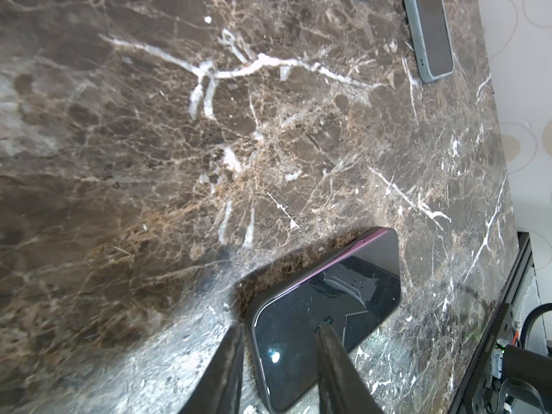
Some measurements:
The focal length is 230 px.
(1) What's the front-to-back distance from the point at <213, 214> to the point at <471, 160>, relative to the camera? Roughly is fine. Spell it out.
Solution: two hundred six millimetres
(2) please estimate depth for the point at <536, 232>
Roughly is fine. Spell it out.
Solution: four hundred eighty-seven millimetres
(3) Could you work out the distance between the point at <471, 160> and the point at <213, 214>? Roughly is fine. Spell it out.
Solution: three hundred ninety-one millimetres
(4) Would the point at <371, 398> be farther from the viewpoint than the point at <321, 305>?
Solution: no
(5) Report the depth value at the point at <345, 300>. Roughly is fine. Spell it out.
Solution: one hundred seventy millimetres
